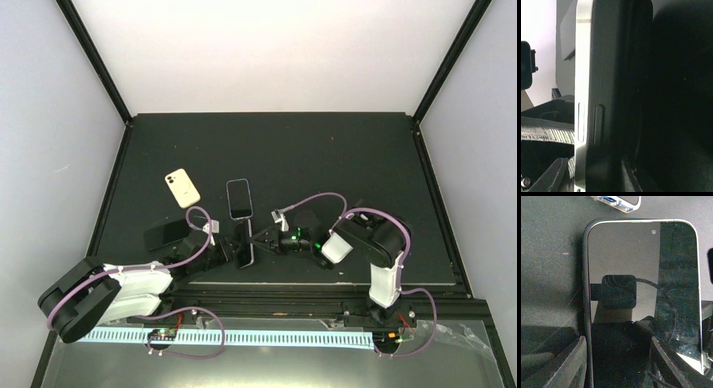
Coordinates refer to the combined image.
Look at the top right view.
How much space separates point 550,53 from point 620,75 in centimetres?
56.5

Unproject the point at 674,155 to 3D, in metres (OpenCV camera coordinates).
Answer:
(0.032, 0.034, 0.126)

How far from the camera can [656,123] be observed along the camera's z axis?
0.460 ft

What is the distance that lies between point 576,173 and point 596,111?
0.028 metres

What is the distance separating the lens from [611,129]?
0.272 ft

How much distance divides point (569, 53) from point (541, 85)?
313 millimetres

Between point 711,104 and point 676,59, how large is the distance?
32 millimetres

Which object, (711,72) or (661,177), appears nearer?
(711,72)

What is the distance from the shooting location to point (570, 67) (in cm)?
37.7

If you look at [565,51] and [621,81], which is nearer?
[621,81]

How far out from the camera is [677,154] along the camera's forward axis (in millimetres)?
123

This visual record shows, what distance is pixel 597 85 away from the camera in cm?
8.0

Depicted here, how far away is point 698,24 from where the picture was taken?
0.105 meters

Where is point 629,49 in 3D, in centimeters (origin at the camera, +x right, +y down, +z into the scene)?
(0.5, -1.7, 8.1)

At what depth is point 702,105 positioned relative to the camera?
10.5 cm

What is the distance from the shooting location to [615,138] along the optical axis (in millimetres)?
84

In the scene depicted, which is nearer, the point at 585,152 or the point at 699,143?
the point at 585,152

